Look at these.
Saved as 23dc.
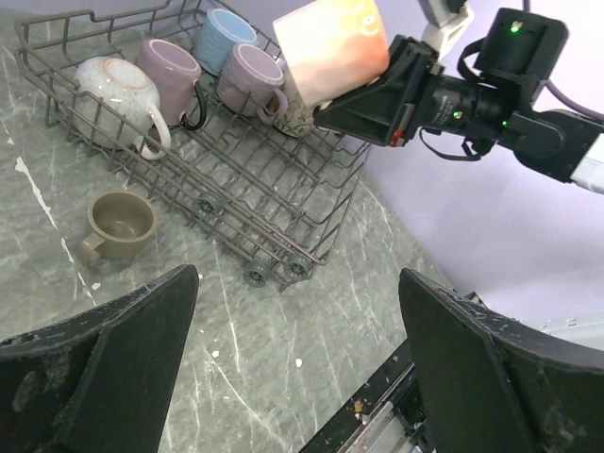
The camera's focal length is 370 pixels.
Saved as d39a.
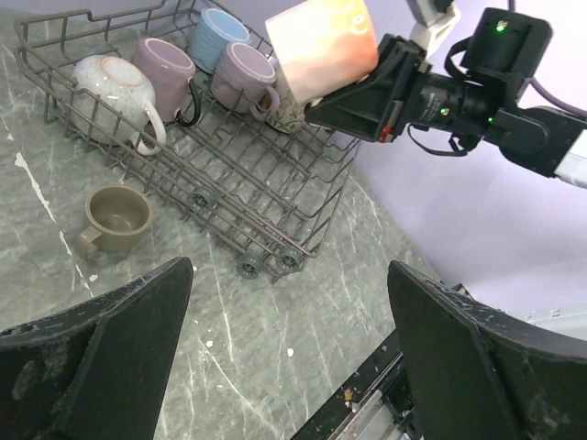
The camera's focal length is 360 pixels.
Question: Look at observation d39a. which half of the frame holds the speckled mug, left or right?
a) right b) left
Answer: b

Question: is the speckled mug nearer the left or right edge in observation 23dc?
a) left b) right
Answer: a

